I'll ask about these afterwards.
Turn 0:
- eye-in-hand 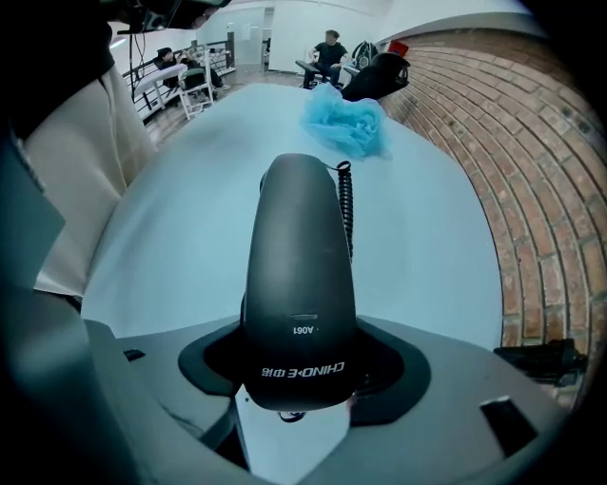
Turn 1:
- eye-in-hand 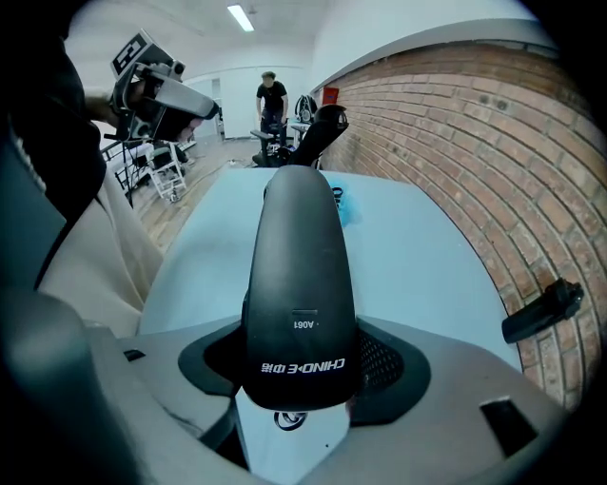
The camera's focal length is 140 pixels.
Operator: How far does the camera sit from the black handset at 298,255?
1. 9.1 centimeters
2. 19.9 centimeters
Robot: 1.
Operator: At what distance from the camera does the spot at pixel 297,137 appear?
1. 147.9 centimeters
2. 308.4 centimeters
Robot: 1.
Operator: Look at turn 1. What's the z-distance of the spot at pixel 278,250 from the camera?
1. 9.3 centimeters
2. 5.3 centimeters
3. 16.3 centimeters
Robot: 1.
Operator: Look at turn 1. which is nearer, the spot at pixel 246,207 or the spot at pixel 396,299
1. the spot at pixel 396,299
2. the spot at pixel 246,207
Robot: 1.
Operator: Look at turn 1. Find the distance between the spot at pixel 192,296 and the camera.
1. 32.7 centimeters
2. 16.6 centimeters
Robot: 2.
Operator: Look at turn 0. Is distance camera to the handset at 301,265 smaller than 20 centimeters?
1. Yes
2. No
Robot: 1.
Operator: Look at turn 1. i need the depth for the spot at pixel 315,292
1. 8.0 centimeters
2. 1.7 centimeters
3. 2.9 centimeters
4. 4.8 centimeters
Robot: 1.
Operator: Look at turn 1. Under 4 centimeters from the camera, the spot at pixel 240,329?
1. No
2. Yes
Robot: 1.
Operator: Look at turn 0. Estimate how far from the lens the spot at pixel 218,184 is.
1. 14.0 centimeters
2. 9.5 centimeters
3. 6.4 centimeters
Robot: 1.
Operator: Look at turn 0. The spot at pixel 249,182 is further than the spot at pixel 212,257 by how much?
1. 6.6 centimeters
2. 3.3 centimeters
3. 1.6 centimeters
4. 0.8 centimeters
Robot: 2.
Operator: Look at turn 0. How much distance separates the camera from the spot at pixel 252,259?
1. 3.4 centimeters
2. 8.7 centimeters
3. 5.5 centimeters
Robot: 2.
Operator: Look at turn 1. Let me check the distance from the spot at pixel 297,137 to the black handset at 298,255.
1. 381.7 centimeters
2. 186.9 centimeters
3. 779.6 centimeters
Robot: 2.
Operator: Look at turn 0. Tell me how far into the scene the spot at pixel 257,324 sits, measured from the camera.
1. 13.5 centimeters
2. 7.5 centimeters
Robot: 2.
